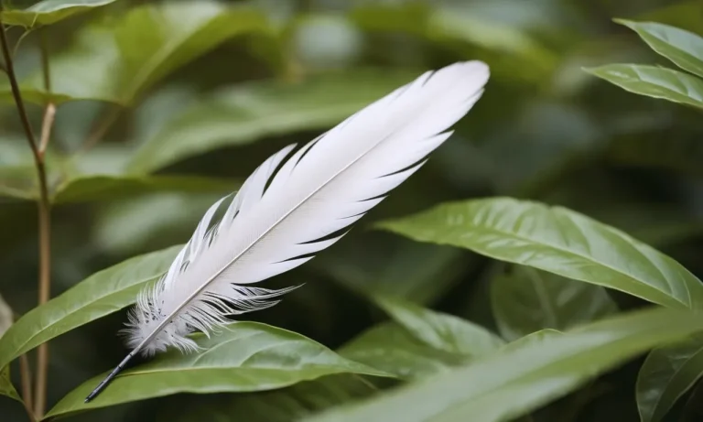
Check whether the width of the feather quill shaft at column 297, row 210 is under 0.06 meters.
yep
If you measured the feather quill shaft at column 297, row 210 with a tape, what would you get along its longest side?
0.152 meters
